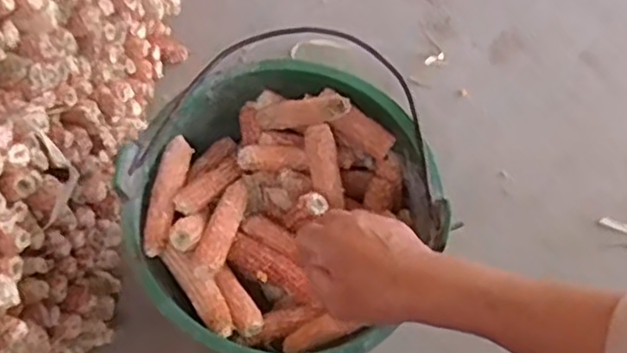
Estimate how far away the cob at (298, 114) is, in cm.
71.7
